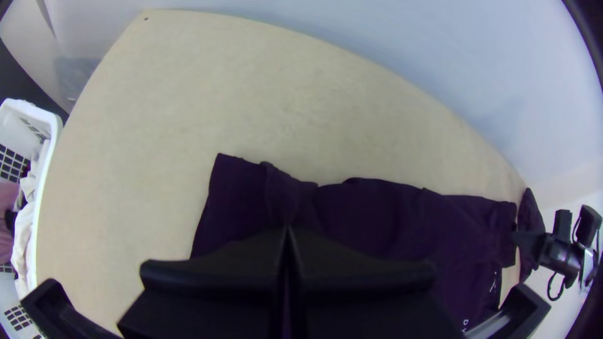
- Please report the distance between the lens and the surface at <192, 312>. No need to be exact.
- 34 millimetres
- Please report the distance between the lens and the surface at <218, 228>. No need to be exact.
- 177 millimetres
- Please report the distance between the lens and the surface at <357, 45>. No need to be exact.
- 281 millimetres
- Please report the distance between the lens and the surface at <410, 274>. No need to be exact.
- 39 millimetres
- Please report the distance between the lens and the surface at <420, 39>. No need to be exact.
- 232 millimetres
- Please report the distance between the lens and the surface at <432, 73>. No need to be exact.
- 284 millimetres
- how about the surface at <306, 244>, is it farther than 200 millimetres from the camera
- No
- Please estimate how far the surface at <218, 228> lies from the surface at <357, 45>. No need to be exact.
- 316 millimetres
